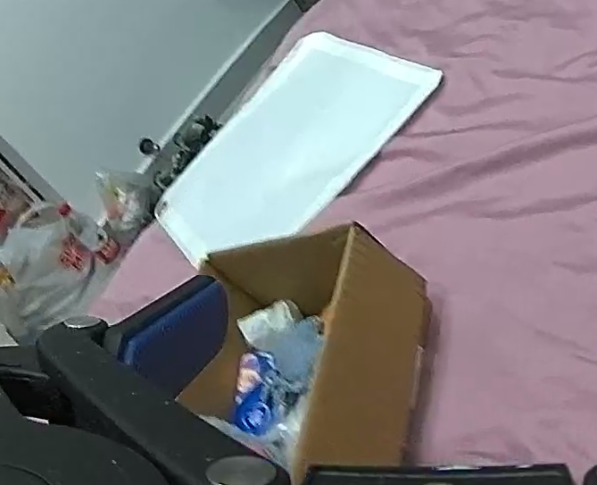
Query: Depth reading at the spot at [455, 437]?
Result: ~0.401 meters
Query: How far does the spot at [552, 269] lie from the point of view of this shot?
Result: ~0.427 meters
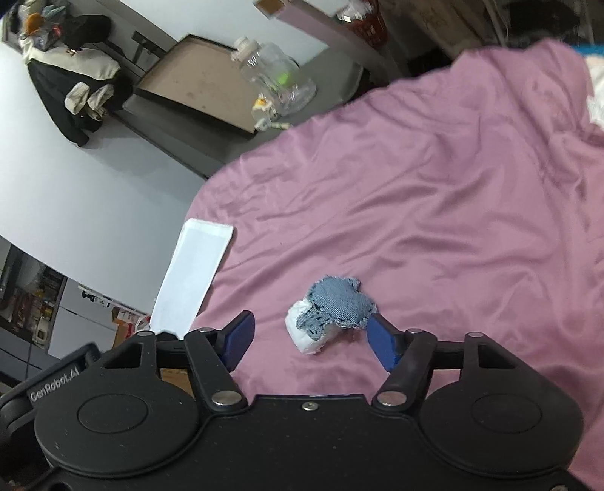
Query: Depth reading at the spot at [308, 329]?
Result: ~0.227 meters
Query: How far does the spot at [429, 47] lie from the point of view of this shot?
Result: ~0.623 meters
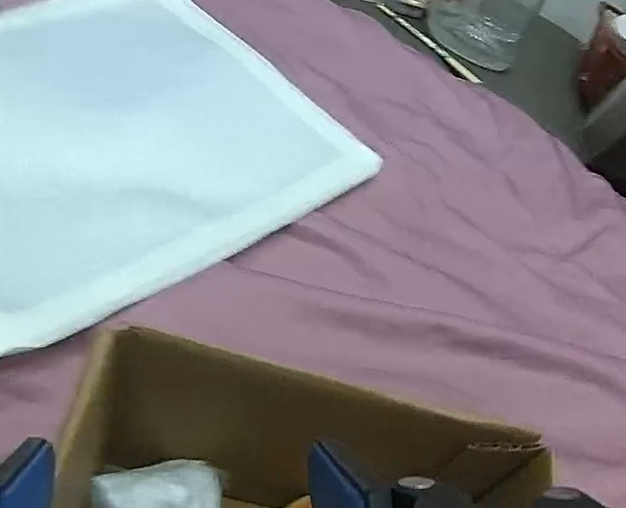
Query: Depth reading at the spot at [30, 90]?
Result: ~0.381 meters
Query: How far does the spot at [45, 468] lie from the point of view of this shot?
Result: ~0.116 meters
